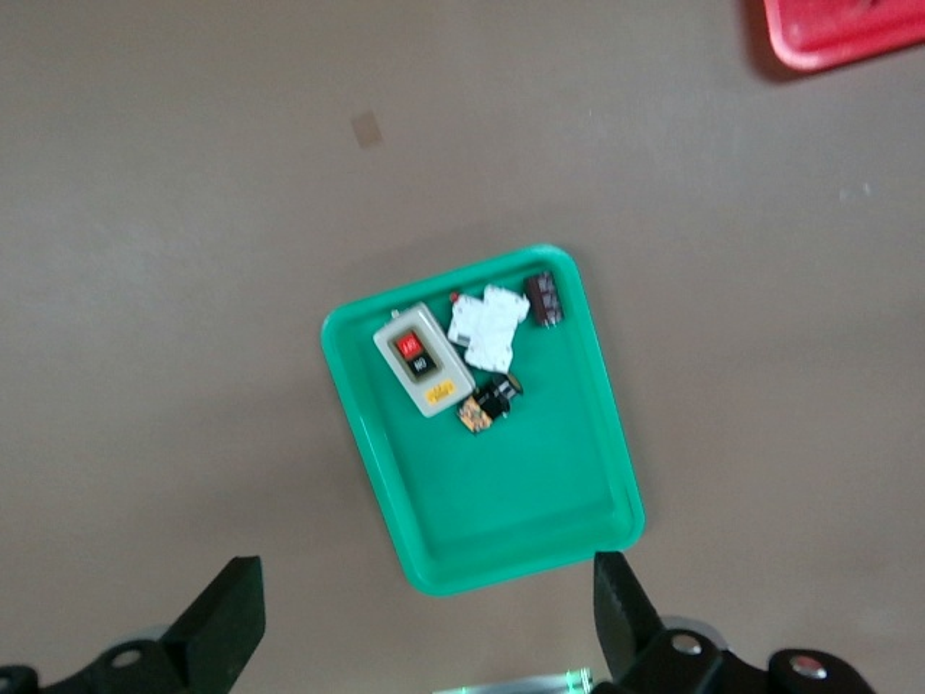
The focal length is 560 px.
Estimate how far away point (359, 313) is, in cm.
55.7
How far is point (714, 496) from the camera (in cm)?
60.1
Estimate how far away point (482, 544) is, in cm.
62.2
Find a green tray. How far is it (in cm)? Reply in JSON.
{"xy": [509, 502], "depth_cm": 61.0}
